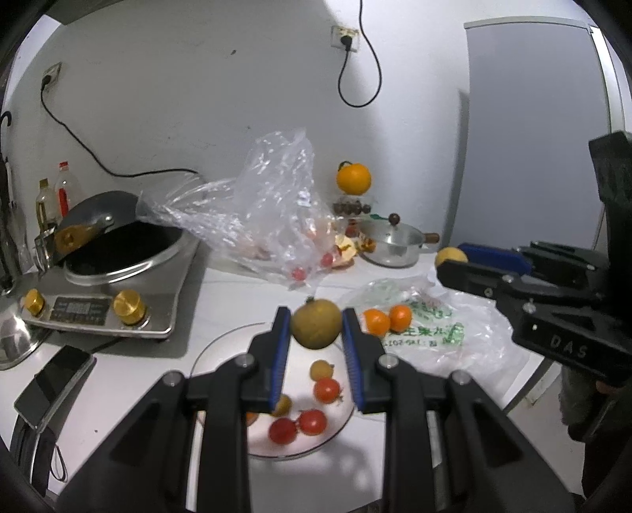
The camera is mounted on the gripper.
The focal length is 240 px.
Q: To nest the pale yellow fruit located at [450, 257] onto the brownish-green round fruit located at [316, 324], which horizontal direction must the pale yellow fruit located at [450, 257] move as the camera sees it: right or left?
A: left
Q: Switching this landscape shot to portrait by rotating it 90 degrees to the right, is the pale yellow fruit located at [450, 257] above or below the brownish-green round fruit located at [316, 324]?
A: below
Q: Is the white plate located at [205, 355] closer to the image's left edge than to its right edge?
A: yes
